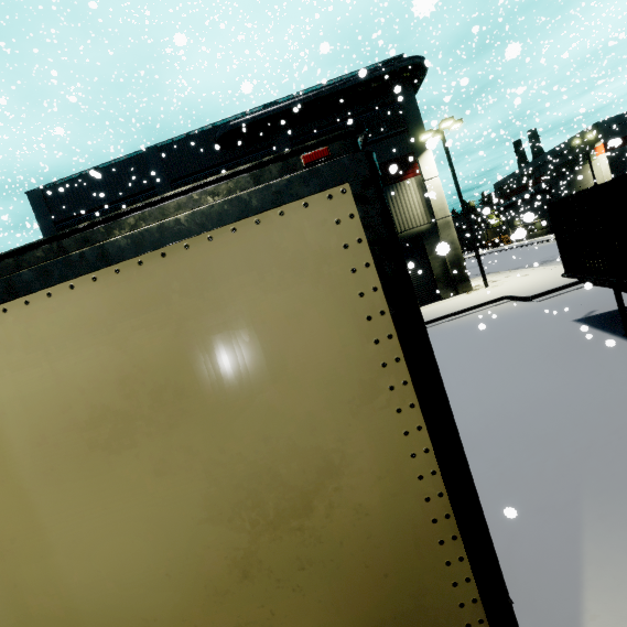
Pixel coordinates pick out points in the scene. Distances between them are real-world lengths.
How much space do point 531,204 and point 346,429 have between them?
6549cm

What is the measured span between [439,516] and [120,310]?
1.89 m

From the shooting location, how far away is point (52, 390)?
68.3 inches

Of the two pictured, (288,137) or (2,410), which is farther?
(288,137)

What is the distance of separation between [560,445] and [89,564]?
6081 mm

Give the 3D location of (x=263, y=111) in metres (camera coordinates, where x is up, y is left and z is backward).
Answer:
(11.78, 2.92, -20.86)

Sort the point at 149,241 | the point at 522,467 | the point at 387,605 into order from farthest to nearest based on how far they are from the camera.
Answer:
the point at 522,467, the point at 387,605, the point at 149,241

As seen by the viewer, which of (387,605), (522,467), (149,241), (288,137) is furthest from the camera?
(288,137)

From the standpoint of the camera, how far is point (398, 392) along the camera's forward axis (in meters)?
1.73

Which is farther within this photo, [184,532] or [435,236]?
[435,236]

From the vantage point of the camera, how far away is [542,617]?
309cm

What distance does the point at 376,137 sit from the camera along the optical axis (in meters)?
22.3

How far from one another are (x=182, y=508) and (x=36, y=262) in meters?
1.43

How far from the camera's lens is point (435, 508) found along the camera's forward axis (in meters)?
1.76

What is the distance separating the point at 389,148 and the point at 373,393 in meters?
23.5

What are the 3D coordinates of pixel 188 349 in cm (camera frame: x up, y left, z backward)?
(-18, 61, -172)

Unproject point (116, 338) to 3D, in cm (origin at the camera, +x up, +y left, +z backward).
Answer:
(-13, 97, -172)

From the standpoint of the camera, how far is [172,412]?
174 centimetres

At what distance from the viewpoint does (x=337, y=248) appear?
5.52 feet

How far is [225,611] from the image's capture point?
1.80 meters

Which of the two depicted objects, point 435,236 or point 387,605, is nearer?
point 387,605

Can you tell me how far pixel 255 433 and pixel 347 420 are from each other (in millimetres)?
466

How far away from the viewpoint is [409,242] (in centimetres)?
2293
